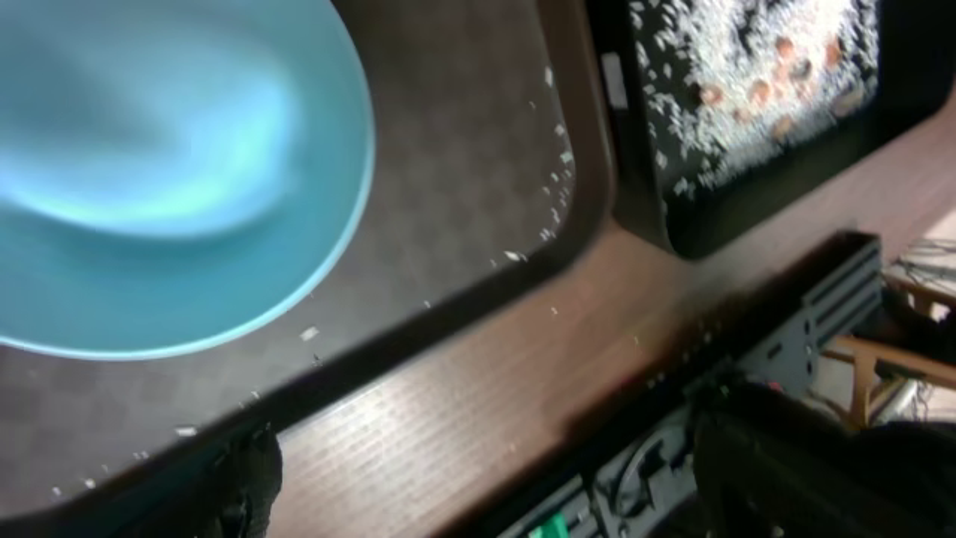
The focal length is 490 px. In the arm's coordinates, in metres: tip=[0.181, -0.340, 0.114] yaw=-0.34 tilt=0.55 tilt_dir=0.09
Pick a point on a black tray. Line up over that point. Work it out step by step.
Black tray: pixel (689, 226)
Spot straight below the gripper: (336, 290)
Error right in the picture ≈ 0.191 m
Error up in the picture ≈ 0.017 m
Picture right, in the arm's axes = (cos(yaw), sin(yaw)) = (cos(-0.34), sin(-0.34)) = (0.943, -0.333)
Picture up, in the arm's axes = (-sin(yaw), cos(yaw)) = (0.333, 0.943)
Move = error right · picture right + error up · picture up = 0.191 · (0.943, -0.333) + 0.017 · (0.333, 0.943) = (0.186, -0.048) m
New position = tip + move = (0.181, -0.340) + (0.186, -0.048) = (0.367, -0.388) m
Length of the move = √(0.186² + (-0.048)²) = 0.192 m
Lined up before the move (within 0.02 m)? 0.192 ≥ 0.02, so no
